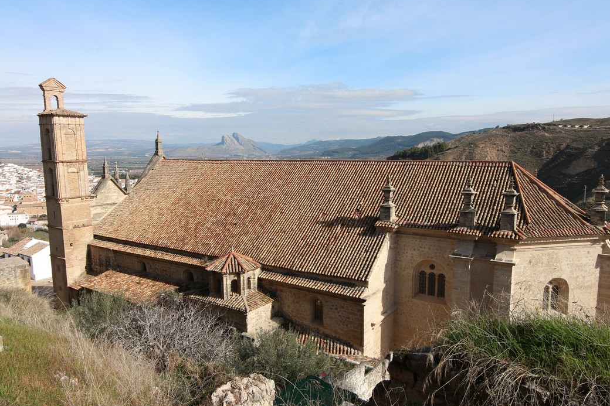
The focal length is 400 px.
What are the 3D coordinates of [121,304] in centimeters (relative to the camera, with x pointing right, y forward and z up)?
(-859, 1906, -475)

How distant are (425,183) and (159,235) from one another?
47.7ft

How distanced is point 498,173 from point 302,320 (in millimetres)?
10853

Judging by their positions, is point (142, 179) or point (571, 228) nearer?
point (571, 228)

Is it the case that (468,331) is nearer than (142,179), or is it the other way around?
(468,331)

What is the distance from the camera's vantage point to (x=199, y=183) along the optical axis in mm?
25459

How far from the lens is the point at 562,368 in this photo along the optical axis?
17.2 feet

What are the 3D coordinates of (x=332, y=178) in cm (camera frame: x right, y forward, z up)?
(144, 2125, 126)

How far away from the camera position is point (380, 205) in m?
18.5

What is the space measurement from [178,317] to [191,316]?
60 cm

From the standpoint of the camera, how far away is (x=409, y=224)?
17094 millimetres

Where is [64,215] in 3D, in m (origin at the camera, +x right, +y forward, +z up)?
(-14.11, 24.05, -0.77)

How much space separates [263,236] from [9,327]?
34.5 ft

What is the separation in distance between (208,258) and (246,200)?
13.4 feet

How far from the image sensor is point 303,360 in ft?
42.9

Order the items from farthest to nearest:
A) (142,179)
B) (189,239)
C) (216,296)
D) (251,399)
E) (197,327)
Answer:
(142,179) → (189,239) → (216,296) → (197,327) → (251,399)

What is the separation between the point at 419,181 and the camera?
1900cm

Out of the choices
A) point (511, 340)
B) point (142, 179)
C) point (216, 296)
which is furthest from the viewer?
point (142, 179)

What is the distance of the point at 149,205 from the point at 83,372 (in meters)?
17.5

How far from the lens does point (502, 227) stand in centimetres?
1515

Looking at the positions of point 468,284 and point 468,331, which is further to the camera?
point 468,284

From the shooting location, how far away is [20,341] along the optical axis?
10779mm

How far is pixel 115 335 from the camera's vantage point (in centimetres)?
1438
